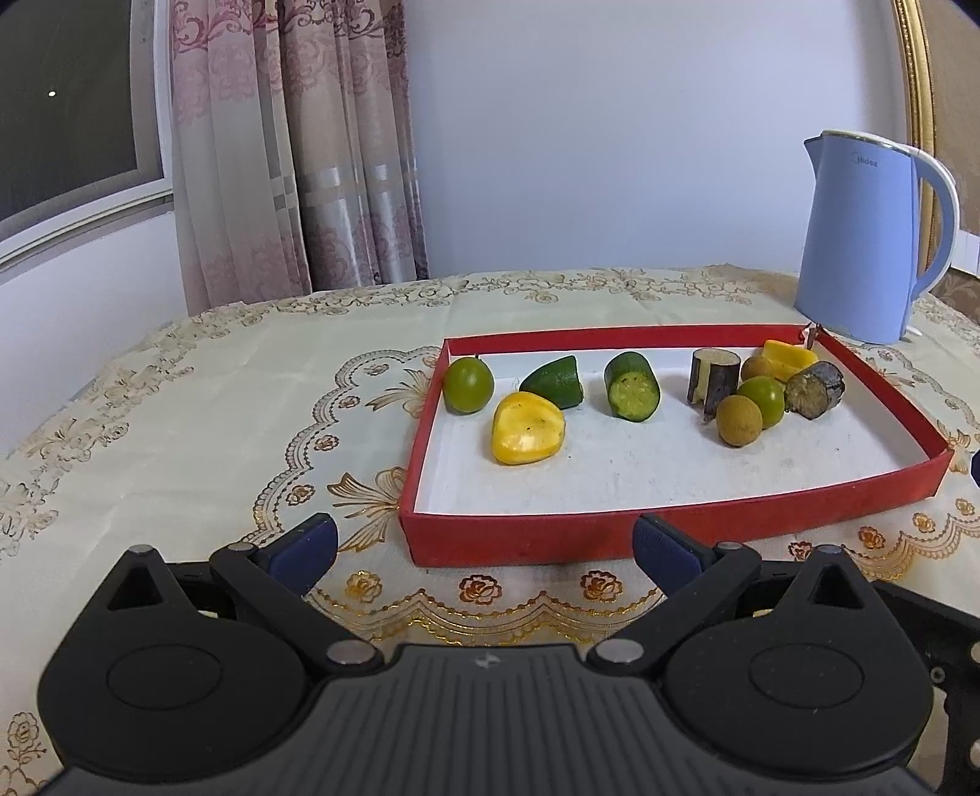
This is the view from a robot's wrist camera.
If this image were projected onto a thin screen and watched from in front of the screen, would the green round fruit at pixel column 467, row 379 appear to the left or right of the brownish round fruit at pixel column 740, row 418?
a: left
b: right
a
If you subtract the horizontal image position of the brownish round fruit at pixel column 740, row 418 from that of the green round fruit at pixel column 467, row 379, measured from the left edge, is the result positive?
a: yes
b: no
b
